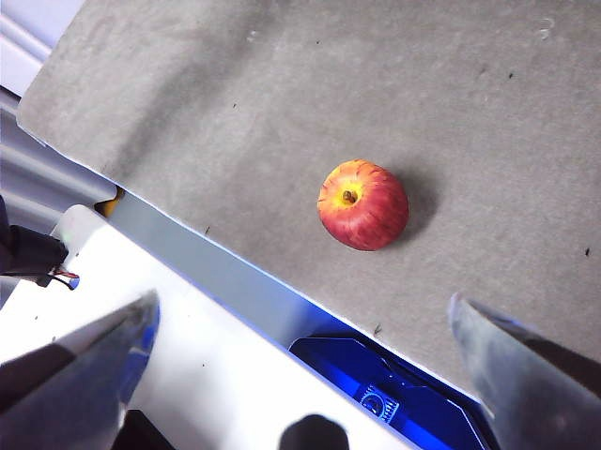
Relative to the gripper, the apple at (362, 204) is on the right.
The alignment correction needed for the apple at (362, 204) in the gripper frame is 4.2 cm right and 3.0 cm down.
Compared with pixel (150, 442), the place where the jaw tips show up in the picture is higher.
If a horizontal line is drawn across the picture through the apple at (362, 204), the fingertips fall below it.
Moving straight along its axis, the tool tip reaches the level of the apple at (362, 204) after 18.8 cm.
